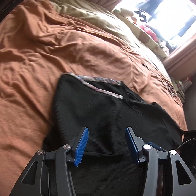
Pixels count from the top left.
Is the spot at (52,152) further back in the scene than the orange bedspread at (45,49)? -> No.
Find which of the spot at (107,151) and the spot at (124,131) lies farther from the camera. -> spot at (124,131)
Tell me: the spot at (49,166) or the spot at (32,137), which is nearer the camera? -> spot at (49,166)
